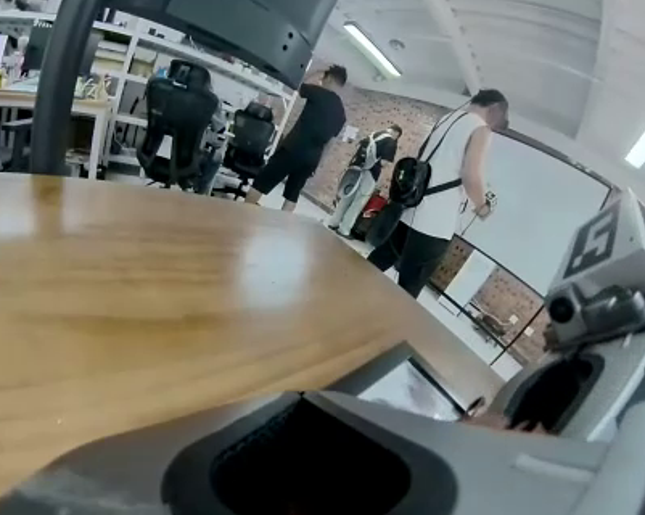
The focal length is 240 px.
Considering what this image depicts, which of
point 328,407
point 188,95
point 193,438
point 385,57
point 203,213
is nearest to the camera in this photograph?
point 193,438

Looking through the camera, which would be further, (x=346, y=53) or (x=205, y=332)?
(x=346, y=53)

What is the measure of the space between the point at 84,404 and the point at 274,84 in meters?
3.566

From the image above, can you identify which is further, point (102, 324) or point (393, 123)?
point (393, 123)

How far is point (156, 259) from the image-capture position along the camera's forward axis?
0.171m

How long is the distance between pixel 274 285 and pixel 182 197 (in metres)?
0.209

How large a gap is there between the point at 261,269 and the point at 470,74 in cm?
372.6

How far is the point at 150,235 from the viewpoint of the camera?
0.632 ft

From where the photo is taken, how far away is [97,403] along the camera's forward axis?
6.8 cm

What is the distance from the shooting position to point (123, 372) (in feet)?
0.284

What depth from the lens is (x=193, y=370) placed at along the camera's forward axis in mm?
110

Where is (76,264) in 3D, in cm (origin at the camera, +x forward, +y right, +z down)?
(12.0, -17.1, 0.3)

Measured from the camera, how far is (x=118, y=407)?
72 millimetres

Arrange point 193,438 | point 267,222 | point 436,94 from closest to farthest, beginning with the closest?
point 193,438
point 267,222
point 436,94

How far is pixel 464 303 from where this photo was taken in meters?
2.950

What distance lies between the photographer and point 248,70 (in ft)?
8.067

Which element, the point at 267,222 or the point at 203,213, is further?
the point at 267,222

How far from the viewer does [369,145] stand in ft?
10.022

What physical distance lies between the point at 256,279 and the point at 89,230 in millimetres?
159

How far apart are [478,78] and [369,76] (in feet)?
6.281

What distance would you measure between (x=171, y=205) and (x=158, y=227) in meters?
0.073

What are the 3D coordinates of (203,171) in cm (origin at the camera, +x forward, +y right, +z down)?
(199.8, -106.7, -80.5)

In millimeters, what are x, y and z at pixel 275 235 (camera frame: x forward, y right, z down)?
(333, -64, -31)
